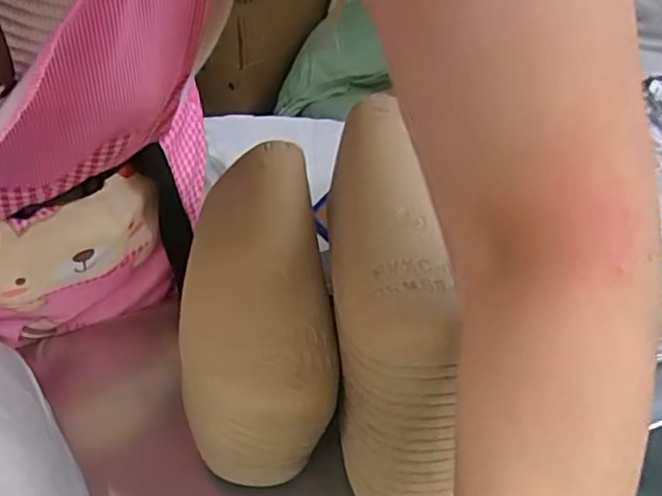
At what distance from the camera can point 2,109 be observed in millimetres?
215

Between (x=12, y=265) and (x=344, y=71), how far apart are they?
0.969m

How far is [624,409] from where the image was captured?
0.206 meters

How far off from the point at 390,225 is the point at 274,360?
0.328 feet

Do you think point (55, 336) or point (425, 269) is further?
point (55, 336)

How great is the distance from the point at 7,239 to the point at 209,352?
0.139m

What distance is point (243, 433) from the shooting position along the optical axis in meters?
0.355

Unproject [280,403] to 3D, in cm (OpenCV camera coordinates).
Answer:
(-2.9, 8.8, 35.1)

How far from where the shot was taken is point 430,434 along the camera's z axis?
1.076ft

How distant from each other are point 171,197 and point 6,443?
0.205 m

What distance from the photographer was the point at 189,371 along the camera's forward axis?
398 millimetres

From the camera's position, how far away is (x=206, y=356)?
0.380m

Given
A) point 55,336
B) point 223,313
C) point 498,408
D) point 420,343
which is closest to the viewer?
point 498,408

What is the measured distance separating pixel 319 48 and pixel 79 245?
0.973 meters

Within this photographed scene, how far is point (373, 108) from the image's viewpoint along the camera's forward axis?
1.323 ft

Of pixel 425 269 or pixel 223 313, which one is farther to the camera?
pixel 223 313

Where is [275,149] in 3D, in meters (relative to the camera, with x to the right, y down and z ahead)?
(-0.037, -0.061, 0.414)

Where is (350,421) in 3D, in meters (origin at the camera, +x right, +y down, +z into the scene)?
(0.011, 0.104, 0.375)

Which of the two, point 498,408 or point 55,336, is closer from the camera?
point 498,408

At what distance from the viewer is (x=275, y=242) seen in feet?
1.302

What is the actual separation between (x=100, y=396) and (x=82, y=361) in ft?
0.113

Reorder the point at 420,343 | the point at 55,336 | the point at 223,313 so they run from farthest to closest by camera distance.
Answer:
the point at 55,336
the point at 223,313
the point at 420,343

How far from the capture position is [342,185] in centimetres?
41.8
